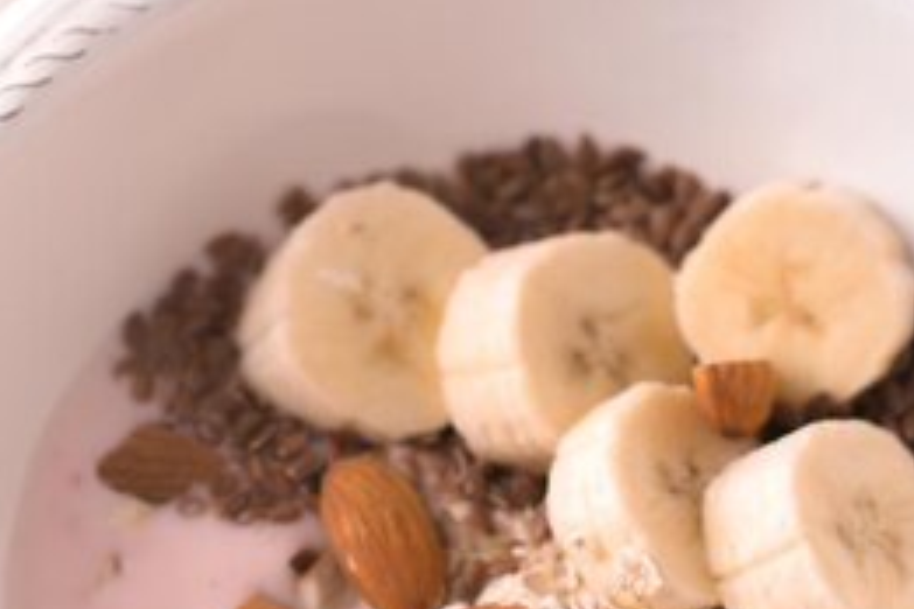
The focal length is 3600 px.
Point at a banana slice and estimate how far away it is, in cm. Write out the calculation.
Location: (358, 313)
Edge pixels: (313, 421), (407, 190)
Size in the image = √((407 − 313)² + (421 − 190)²) = 249 px
True size ≈ 2.8 cm
Distance from the camera = focal length × true size / size in the image = 3600 × 2.8 / 249 = 40.5 cm
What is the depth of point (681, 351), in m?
0.410
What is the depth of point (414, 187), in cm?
42.2
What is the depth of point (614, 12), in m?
0.410
